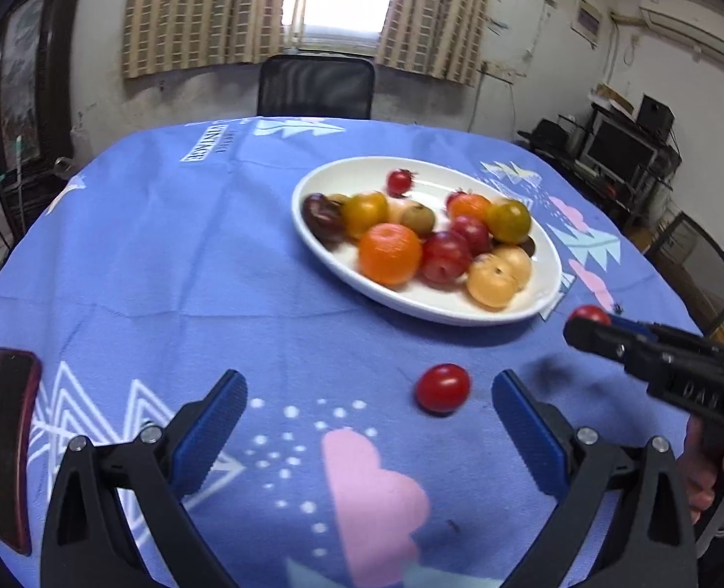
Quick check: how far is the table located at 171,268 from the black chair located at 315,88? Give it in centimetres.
Somewhere around 99.5 centimetres.
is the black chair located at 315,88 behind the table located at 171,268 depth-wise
yes
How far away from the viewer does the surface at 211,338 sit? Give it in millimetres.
Maybe 174 millimetres.
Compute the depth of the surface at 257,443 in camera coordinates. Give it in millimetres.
About 138 millimetres.
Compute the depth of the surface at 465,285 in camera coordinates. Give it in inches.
About 9.3 inches.
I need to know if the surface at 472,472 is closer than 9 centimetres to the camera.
no
